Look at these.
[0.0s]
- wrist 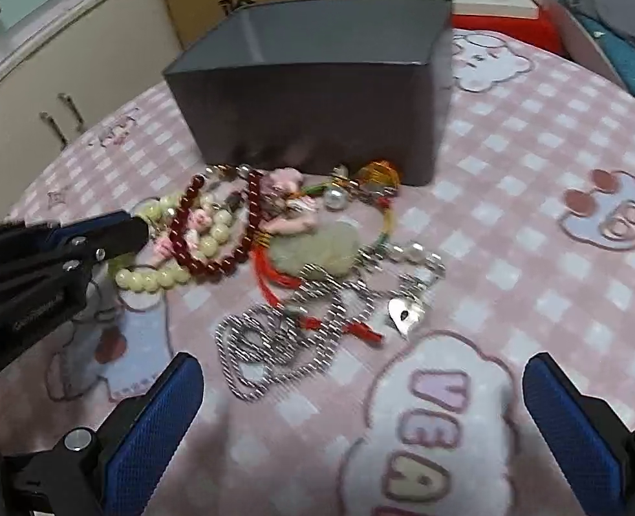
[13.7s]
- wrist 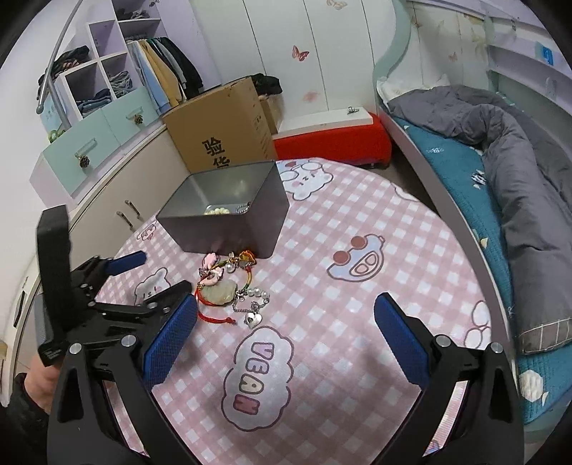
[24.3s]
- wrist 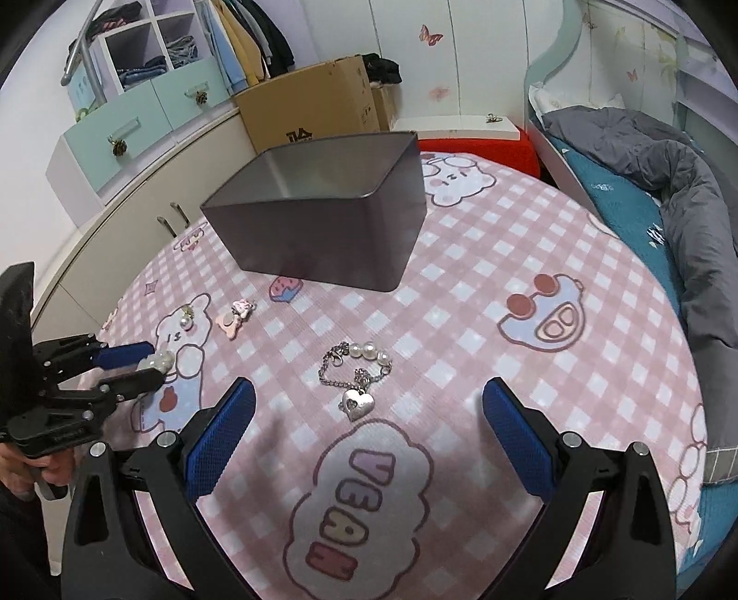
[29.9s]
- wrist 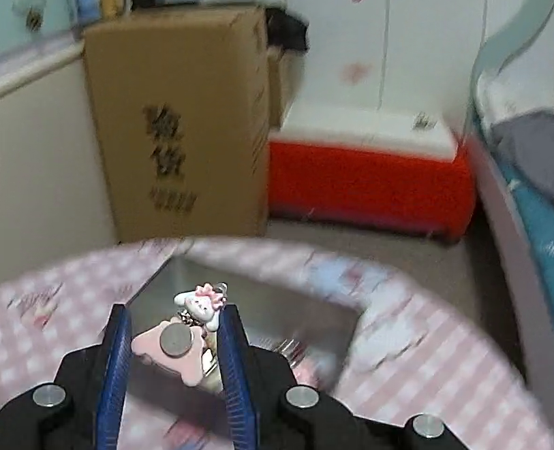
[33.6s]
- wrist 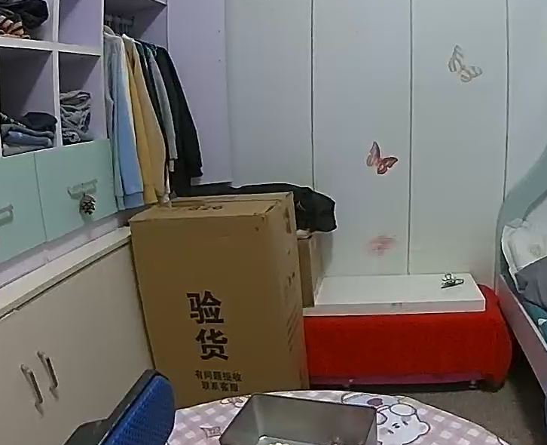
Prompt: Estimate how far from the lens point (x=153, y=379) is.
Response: 11.2 cm.

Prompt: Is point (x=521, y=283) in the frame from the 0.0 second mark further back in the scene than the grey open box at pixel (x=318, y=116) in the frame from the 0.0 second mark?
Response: No.

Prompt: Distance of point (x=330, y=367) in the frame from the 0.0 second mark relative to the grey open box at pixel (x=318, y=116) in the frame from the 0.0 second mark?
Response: 11.1 cm.

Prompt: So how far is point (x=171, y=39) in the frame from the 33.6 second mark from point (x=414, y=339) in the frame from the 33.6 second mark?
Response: 151.2 cm.

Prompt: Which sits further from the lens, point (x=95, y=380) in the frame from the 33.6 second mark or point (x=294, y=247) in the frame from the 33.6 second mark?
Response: Point (x=294, y=247) in the frame from the 33.6 second mark.

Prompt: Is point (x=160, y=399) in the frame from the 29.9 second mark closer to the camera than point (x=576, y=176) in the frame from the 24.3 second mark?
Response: Yes.

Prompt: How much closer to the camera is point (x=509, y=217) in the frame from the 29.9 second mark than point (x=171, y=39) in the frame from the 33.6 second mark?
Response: 71.4 cm.

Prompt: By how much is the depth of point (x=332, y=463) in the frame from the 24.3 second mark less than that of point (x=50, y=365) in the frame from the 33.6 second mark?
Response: 83.8 cm.

